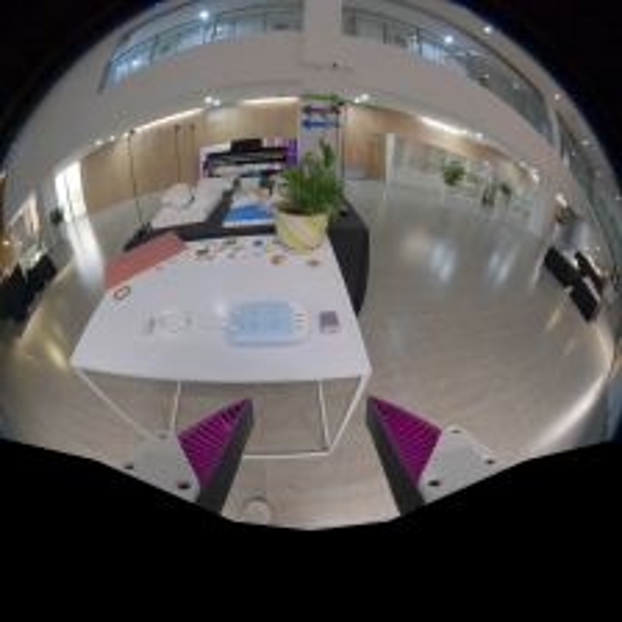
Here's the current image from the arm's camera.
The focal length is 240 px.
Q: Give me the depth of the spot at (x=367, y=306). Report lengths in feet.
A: Approx. 6.1 ft.
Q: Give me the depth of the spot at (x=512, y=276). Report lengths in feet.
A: Approx. 8.1 ft.
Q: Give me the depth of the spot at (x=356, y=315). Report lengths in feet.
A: Approx. 4.6 ft.
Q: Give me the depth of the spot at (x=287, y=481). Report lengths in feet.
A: Approx. 3.0 ft.
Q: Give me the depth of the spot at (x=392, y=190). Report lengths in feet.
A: Approx. 15.8 ft.
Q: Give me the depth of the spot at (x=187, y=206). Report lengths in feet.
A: Approx. 3.6 ft.
